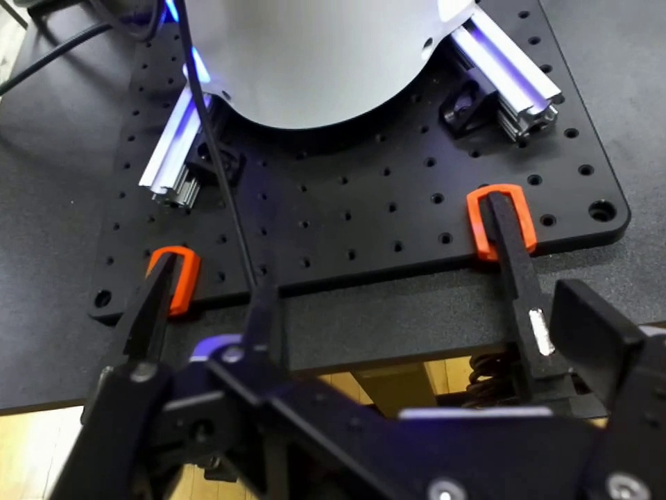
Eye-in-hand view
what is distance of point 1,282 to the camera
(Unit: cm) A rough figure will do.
34cm
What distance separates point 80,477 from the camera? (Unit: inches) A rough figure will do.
3in
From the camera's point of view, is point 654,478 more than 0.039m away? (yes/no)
Yes
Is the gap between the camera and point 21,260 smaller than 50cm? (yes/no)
Yes
